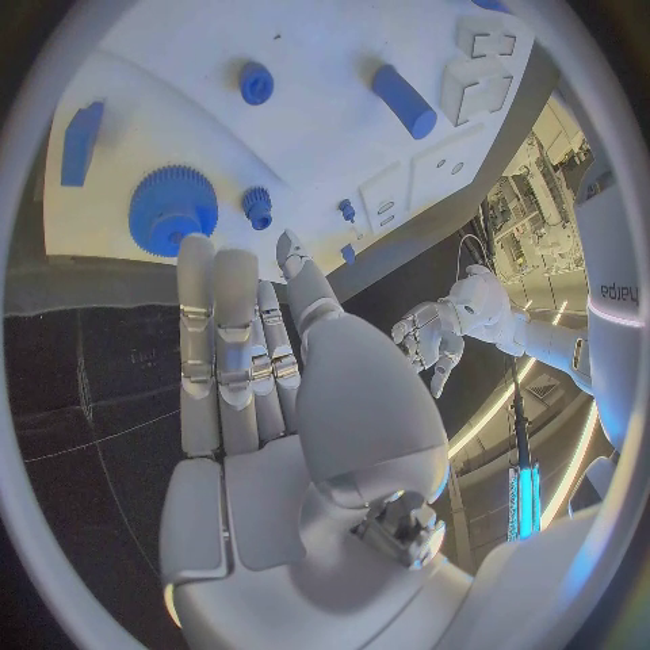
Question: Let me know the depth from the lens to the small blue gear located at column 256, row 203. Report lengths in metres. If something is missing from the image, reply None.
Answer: around 0.116 meters

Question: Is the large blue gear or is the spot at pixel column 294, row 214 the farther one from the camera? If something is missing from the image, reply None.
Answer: the spot at pixel column 294, row 214

